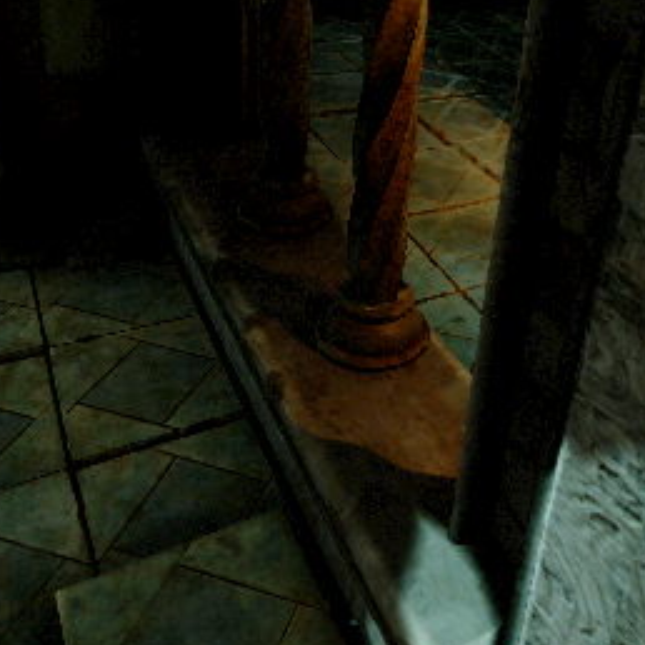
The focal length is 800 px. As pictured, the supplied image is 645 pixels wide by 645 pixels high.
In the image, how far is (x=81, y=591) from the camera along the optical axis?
316 cm

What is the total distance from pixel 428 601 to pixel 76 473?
191cm

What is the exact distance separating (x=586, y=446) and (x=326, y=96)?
5943mm

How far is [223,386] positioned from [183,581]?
111 cm

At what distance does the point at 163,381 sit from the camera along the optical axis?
416cm

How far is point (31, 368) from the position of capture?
14.0 ft

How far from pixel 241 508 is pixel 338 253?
3.59 ft

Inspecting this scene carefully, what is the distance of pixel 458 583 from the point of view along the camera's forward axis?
7.83 feet

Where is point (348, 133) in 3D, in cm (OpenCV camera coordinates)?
(23, -159, 662)

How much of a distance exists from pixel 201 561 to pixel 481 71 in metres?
6.14

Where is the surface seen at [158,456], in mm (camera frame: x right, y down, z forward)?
(-647, 512, 3833)

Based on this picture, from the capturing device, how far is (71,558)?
3428 millimetres

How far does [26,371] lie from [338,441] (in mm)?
2046

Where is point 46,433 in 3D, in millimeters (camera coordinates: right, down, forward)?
(-1132, 412, 3948)

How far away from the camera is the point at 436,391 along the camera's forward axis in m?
2.98

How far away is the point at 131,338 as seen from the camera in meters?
4.40

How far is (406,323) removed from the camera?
3.05 meters

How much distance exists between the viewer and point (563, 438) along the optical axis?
5.91 ft
